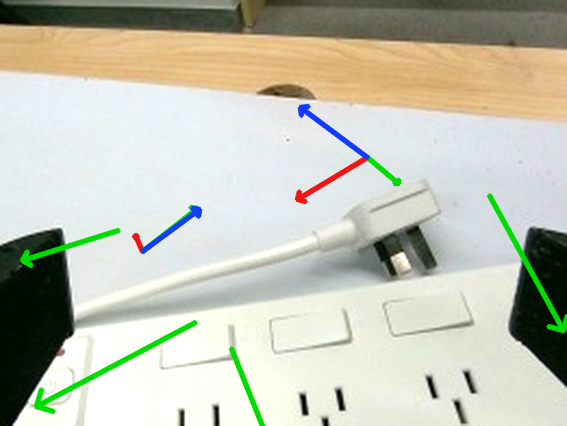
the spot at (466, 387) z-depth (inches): 6.4
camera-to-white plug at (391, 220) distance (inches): 7.8
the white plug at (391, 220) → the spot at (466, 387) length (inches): 2.7
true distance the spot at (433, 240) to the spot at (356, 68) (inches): 6.7
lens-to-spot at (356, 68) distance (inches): 13.8
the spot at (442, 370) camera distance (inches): 6.5
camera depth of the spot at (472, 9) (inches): 56.7
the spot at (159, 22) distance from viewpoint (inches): 60.2
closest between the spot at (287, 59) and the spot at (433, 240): spot at (433, 240)
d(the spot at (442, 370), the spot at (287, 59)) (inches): 10.6
